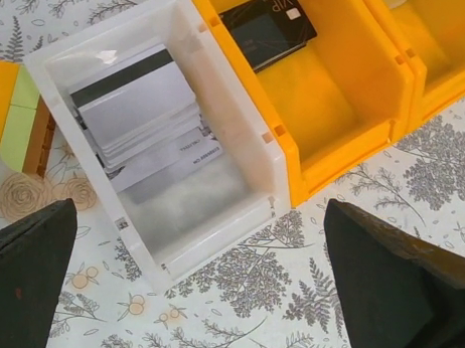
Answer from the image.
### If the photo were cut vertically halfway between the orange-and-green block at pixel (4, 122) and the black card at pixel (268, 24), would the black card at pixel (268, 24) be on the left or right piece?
right

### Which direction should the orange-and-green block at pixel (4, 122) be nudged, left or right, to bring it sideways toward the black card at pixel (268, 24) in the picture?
right

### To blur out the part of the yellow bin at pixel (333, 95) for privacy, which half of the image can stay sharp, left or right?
left

